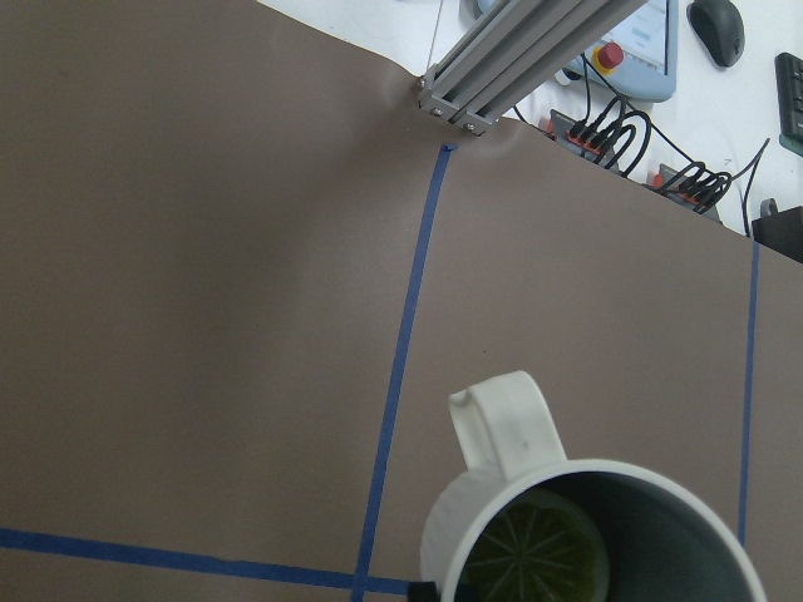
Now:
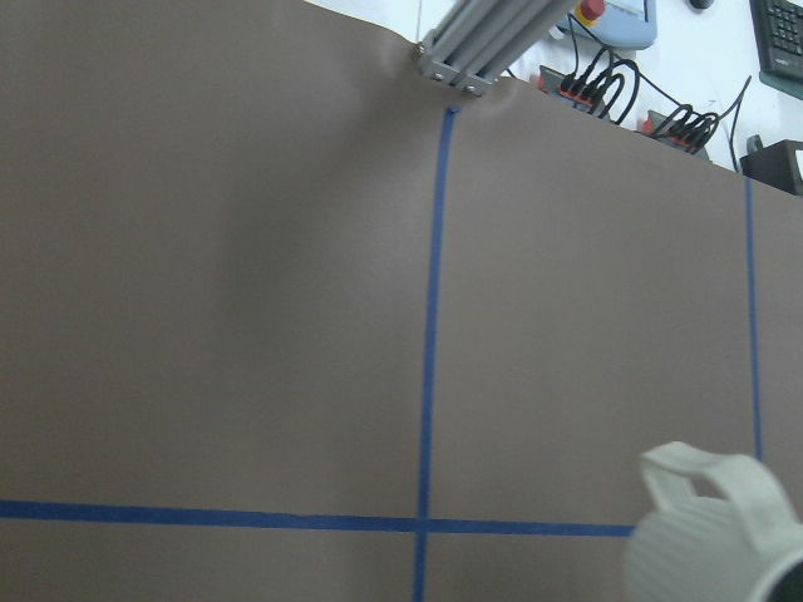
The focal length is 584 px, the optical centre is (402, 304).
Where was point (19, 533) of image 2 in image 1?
out of view
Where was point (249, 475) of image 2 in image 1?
[50, 470]
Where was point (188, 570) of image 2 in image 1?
out of view
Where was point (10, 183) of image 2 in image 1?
out of view
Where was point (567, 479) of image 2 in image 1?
hidden
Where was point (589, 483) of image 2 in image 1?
hidden
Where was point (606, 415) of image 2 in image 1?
hidden
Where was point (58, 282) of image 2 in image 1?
out of view
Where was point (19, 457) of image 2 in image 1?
out of view
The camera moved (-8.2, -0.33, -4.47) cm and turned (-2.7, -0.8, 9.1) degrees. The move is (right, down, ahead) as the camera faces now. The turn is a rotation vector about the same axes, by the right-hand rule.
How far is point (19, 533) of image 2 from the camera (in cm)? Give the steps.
In image 1: out of view, so can't triangulate
Depth by eye ≈ 34.2 cm
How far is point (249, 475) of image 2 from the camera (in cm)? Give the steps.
In image 1: (50, 470)
Lens distortion: small
With the camera's turn undone = (50, 470) rotated by (2.7, 0.8, -9.1) degrees = (94, 491)
Parallax in x = 94 − 249 = -155 px
Pixels from centre = 94 − 402 = -308 px
Depth = (focal length × move right − pixels from centre × move ahead) / parallax = (584 × (-8.2) − (-308) × (-4.47)) / (-155) = (-4788.8 − 1376.76) / (-155) = -6165.56 / (-155) = 39.8 cm
